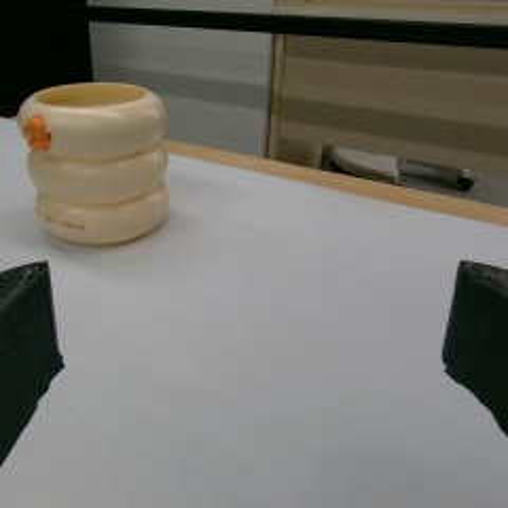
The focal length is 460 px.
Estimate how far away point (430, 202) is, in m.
0.450
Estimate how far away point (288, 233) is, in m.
0.360
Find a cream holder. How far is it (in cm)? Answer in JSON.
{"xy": [92, 123], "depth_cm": 28.8}
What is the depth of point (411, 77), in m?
1.271
